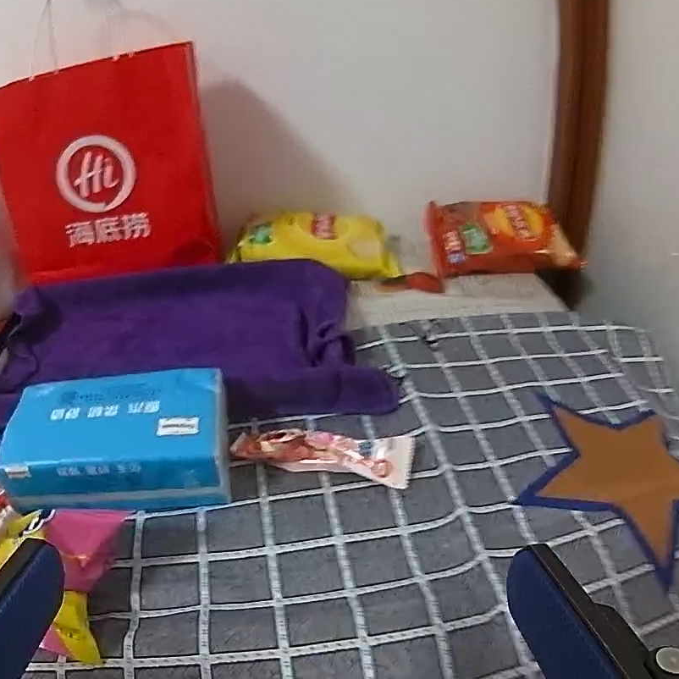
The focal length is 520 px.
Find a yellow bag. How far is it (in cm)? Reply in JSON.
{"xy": [319, 237], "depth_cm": 56.4}
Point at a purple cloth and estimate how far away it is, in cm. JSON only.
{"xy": [190, 326], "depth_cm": 50.5}
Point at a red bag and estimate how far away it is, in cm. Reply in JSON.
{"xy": [106, 157], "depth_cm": 45.9}
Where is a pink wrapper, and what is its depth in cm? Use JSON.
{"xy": [326, 455], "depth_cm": 35.0}
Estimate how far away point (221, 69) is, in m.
0.518
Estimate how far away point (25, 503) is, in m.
0.322
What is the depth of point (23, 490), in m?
0.313
